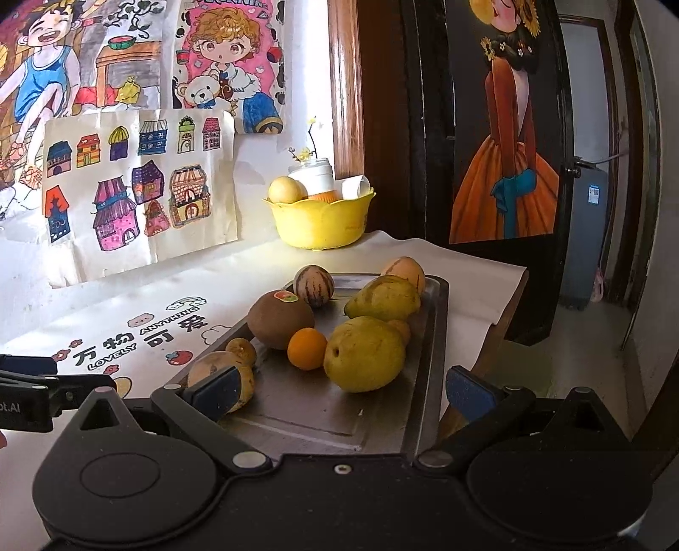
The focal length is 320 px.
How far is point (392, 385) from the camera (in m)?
0.229
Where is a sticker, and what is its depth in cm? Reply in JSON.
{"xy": [284, 295], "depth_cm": 28.4}
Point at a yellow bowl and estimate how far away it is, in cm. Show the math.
Pixel: (307, 222)
Opposite edges: (276, 226), (366, 216)
Apparent size = sqrt((366 - 276)^2 + (226 - 216)^2) = 91 px
True size ≈ 16.3 cm
Distance from the camera = focal length * true size / apparent size = 320 * 16.3 / 91 = 57.3 cm
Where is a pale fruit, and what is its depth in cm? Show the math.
Pixel: (284, 190)
Opposite edges: (268, 189), (303, 189)
Apparent size = 303 - 268 = 35 px
True size ≈ 5.9 cm
Distance from the camera = focal length * true size / apparent size = 320 * 5.9 / 35 = 53.9 cm
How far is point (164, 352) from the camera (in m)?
0.285
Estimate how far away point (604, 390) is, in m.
0.946
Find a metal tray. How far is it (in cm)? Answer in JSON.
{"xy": [296, 412], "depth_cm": 21.4}
